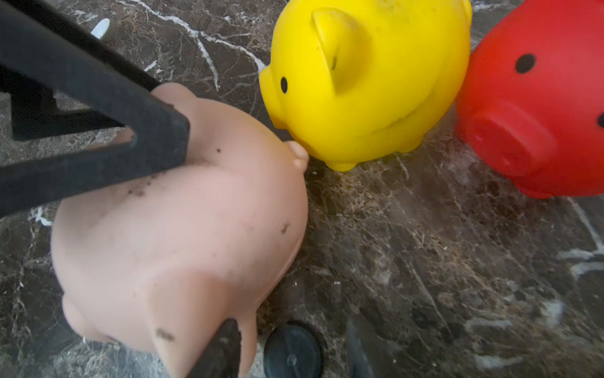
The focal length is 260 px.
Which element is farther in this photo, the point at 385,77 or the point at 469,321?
the point at 469,321

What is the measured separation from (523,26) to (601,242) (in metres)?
0.129

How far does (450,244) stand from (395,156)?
66 mm

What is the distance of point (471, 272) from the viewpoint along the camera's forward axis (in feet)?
0.528

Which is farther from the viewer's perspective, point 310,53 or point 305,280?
point 305,280

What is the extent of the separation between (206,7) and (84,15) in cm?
17.2

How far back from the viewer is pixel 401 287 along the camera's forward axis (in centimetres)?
16.1

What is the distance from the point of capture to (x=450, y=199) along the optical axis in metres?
0.180

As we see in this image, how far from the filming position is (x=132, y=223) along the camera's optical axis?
0.286 feet

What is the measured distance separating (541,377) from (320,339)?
0.112 m

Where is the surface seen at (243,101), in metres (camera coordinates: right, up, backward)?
(-0.054, 0.074, -0.234)

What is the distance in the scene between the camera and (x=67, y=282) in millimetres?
91

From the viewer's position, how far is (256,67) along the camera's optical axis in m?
0.250

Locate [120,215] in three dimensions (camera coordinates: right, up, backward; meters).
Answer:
(-0.063, -0.008, -0.088)

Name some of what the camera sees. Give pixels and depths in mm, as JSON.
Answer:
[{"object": "loose black plug", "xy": [293, 359], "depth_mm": 151}]

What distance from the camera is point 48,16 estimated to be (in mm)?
116

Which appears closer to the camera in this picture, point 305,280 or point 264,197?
point 264,197

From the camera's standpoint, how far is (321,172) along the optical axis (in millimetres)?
197
